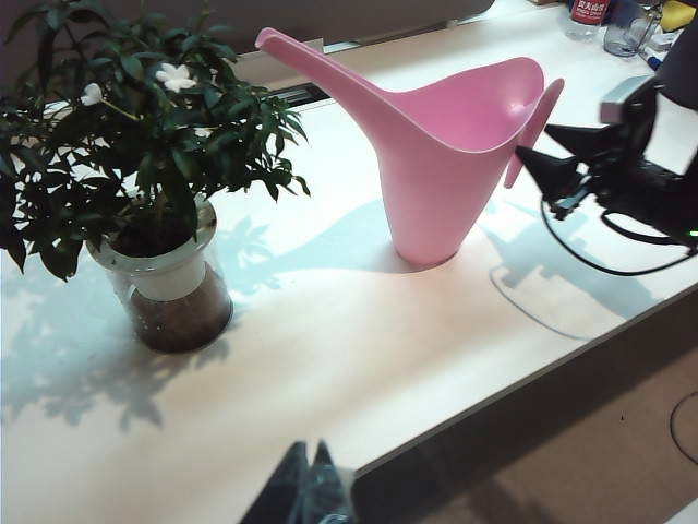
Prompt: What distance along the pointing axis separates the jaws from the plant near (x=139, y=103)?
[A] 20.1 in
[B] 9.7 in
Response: B

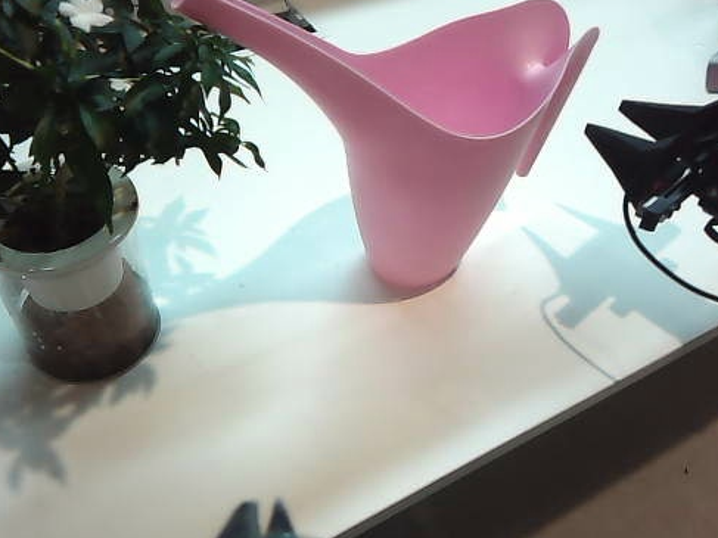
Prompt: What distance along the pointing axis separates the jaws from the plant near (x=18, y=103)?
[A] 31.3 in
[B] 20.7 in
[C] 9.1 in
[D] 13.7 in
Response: C

